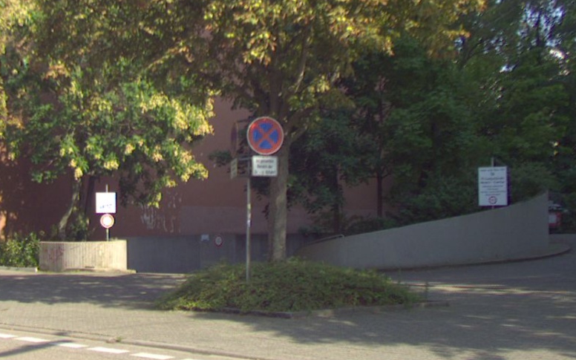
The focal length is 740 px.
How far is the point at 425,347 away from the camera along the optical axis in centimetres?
950

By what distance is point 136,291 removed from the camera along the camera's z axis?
1680 centimetres

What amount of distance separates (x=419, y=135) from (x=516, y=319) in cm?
1384

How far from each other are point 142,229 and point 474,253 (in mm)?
16192

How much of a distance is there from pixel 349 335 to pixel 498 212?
53.9 ft

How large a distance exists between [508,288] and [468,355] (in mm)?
8043

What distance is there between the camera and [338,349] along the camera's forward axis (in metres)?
9.29

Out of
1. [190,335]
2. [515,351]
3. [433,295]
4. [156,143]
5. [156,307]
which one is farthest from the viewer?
[156,143]

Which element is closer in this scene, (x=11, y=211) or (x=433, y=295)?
(x=433, y=295)

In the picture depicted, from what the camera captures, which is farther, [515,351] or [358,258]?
[358,258]

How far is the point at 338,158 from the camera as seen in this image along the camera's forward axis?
1017 inches

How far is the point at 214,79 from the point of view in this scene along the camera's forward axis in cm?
1362

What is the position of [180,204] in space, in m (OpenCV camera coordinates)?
(-5.33, 1.17, 36.44)

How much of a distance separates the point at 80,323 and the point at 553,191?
69.3 ft

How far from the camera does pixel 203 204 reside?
1466 inches

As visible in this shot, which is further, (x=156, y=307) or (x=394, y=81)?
(x=394, y=81)

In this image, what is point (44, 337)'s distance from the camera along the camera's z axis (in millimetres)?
10292

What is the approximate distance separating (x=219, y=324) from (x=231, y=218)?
27.1 metres

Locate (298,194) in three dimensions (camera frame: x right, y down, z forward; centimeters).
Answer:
(27, 48, 2521)

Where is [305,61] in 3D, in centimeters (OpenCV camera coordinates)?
(23, -191, 1289)

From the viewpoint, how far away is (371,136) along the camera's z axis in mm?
30819

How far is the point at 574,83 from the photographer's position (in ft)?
192

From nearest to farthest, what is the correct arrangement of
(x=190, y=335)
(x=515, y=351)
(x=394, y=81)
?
(x=515, y=351) < (x=190, y=335) < (x=394, y=81)
